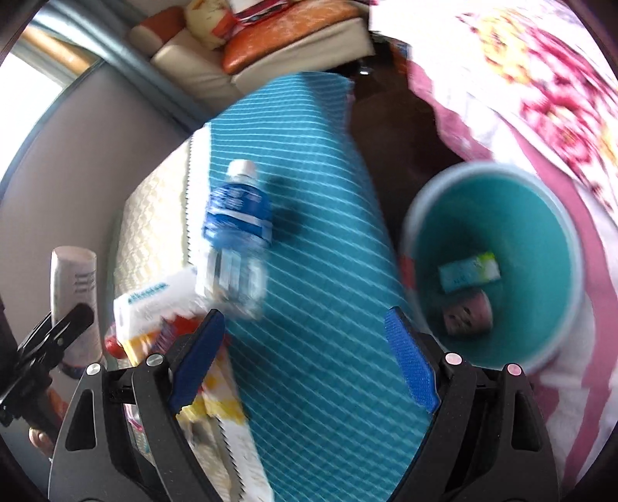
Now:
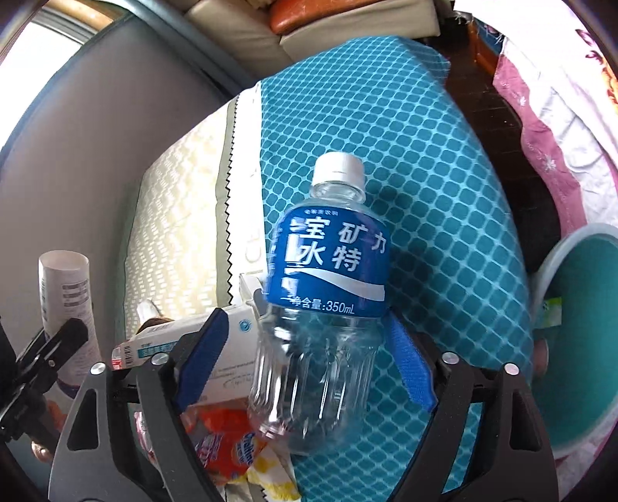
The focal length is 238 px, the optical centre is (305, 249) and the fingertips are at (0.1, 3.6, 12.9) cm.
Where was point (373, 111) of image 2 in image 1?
[282, 133]
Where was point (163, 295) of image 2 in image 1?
[146, 283]
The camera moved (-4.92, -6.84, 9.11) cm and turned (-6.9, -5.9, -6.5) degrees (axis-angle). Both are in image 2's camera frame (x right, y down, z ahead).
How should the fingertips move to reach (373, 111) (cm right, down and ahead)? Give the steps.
Same point in image 1: (282, 133)
Lens distortion: too large to triangulate
Depth by eye ≈ 17.3 cm
Right of the camera ≈ 5.9 cm
Down from the camera ≈ -11.8 cm
From the fingertips = (right, down, depth) - fingertips = (5.9, -11.8, 17.3) - (0.1, 3.6, 12.9) = (5.8, -15.4, 4.4) cm
Between the fingers? no
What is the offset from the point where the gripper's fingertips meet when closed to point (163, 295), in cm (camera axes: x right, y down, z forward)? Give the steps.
Same point in image 1: (146, 283)
Lens distortion: large, but it has little effect on this depth
With the camera's turn undone = (146, 283) rotated by (6.9, 5.9, 6.5) degrees = (179, 237)
Parallax in y = 237 - 295 = -58 px
Pixels from centre = 237 - 249 = -12 px
Depth = (focal length · move down - pixels from centre · move ahead) / parallax = (238 · (-6.84) - (-12) · 9.11) / (-58) = (-1627.92 - (-109.32)) / (-58) = -1518.6 / (-58) = 26.2 cm
Right of the camera ≈ -18.2 cm
Down from the camera ≈ 6.0 cm
From the fingertips = (right, down, depth) - fingertips = (-18.2, 6.0, 26.2) - (0.1, 3.6, 12.9) = (-18.3, 2.4, 13.3) cm
Between the fingers? no
